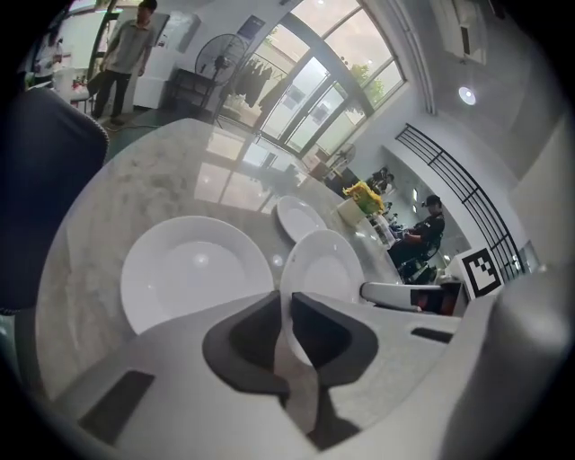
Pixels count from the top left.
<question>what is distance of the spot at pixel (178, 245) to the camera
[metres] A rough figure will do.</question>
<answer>approx. 0.12m</answer>
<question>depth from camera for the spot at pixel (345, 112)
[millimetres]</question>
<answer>approx. 2950mm</answer>
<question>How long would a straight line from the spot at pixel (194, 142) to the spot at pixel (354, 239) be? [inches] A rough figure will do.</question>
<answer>approx. 22in</answer>
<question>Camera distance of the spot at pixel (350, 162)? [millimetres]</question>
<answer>approx. 4057mm</answer>
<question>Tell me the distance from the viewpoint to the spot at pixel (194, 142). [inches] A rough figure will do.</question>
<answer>approx. 9in</answer>
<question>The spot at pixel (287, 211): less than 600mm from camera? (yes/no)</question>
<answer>yes</answer>
